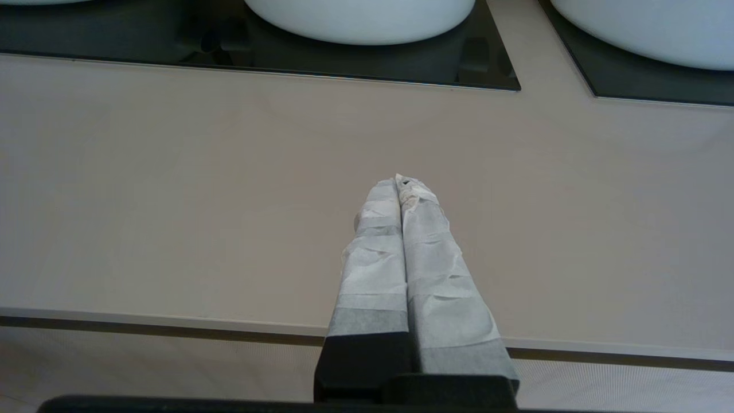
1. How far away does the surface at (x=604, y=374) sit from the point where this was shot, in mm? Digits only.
205
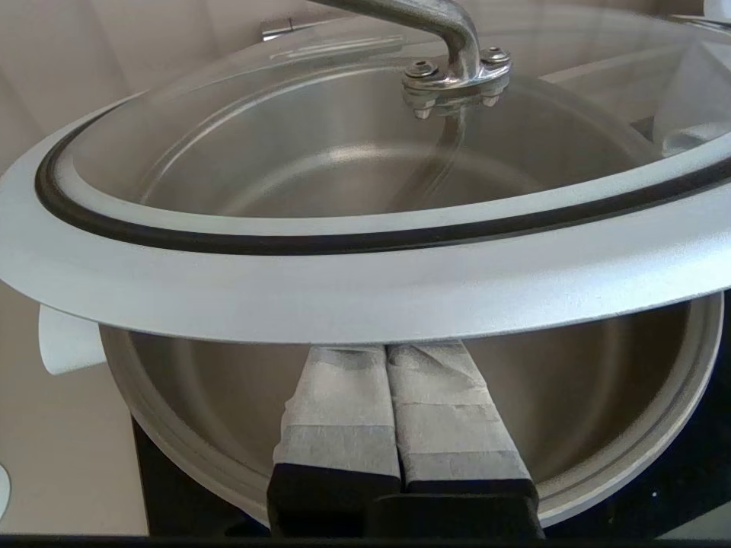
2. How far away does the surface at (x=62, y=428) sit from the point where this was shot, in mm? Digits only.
335
